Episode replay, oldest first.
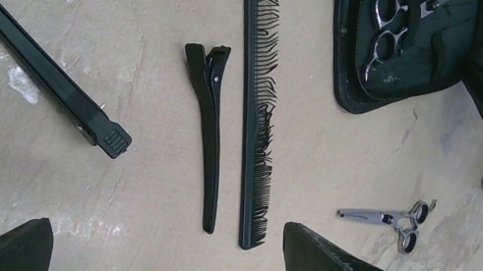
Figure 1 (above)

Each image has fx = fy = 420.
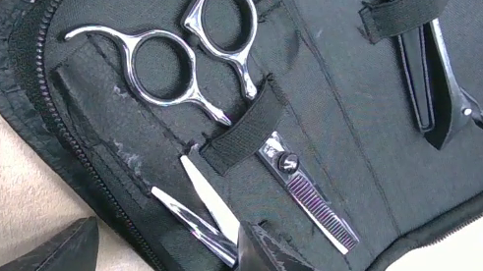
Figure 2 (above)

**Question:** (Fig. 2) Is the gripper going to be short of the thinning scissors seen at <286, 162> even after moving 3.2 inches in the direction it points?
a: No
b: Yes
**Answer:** a

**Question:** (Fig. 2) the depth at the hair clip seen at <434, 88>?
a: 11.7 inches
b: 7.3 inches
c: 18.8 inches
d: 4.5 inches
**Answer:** b

